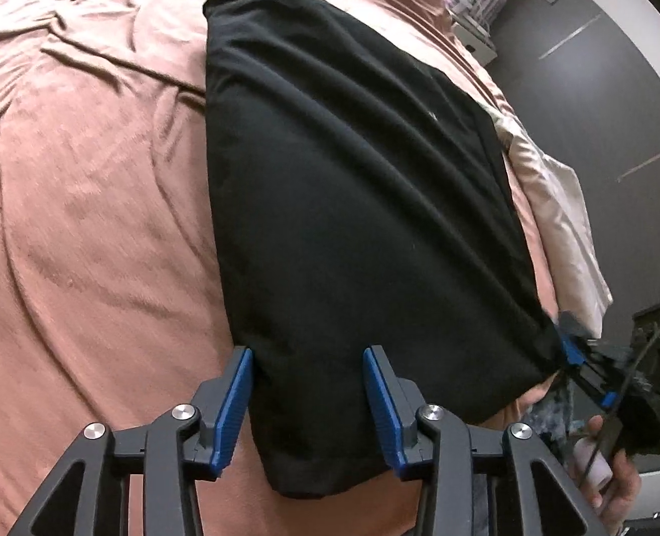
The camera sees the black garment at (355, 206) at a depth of 14.0cm.
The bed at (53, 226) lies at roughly 10.6cm from the camera.
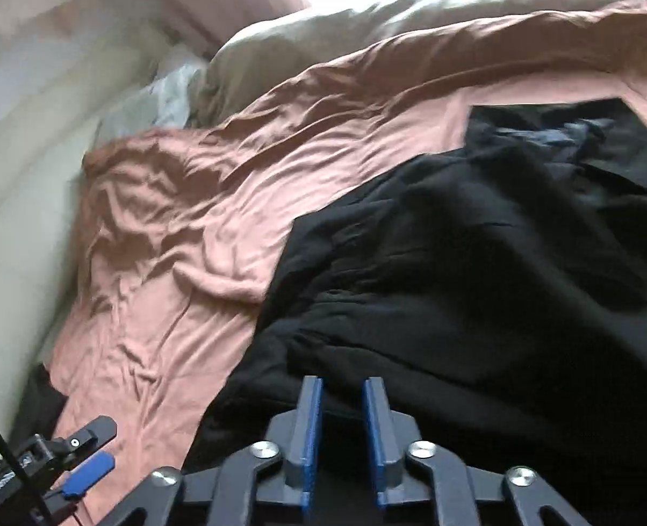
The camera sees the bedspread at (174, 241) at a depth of 60.7cm.
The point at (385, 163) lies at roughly 40.2cm from the camera.
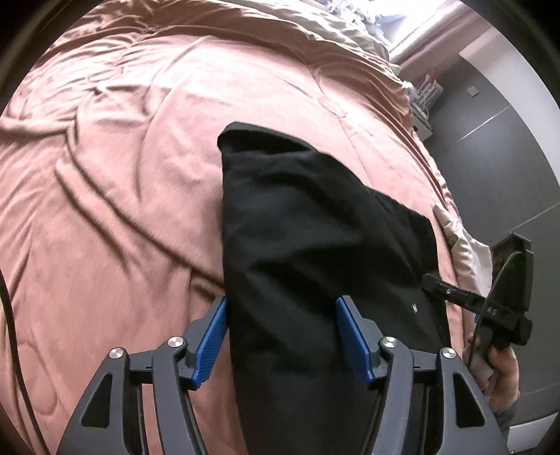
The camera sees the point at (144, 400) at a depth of 8.1cm.
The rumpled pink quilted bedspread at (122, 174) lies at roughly 12.3cm from the camera.
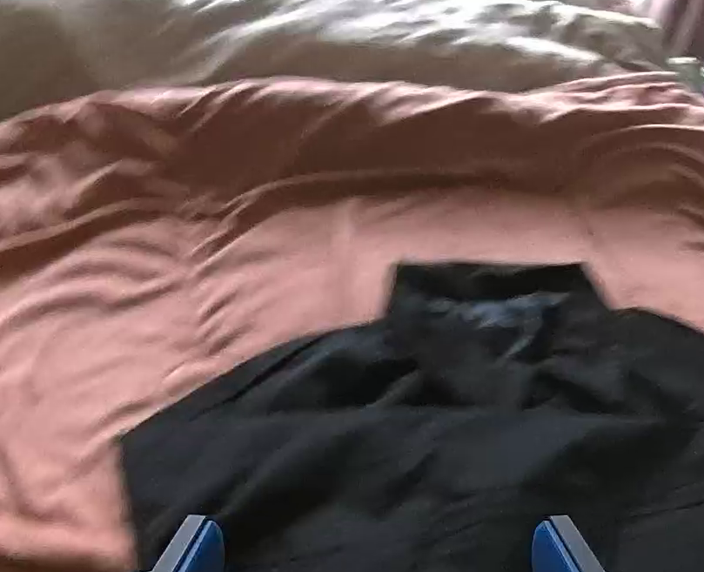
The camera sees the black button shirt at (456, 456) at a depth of 27.8cm.
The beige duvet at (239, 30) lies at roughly 71.6cm from the camera.
